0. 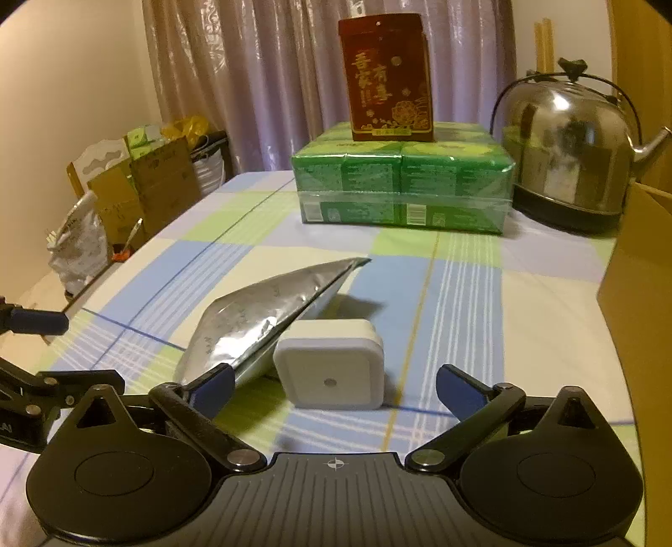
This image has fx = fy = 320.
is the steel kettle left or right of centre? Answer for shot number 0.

Right.

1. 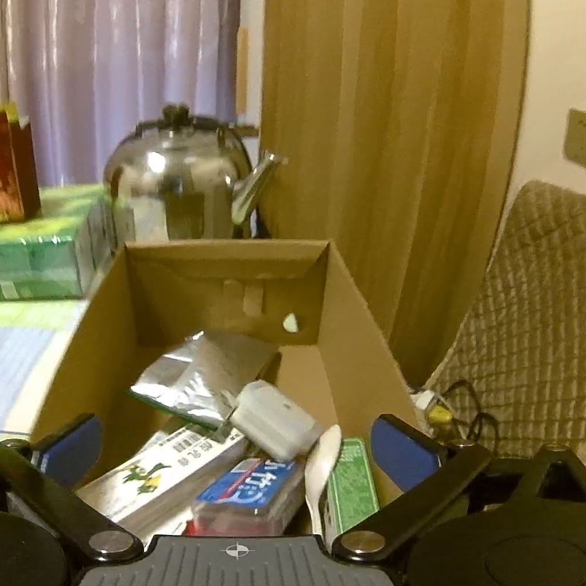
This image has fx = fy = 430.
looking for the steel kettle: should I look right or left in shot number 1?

Left.

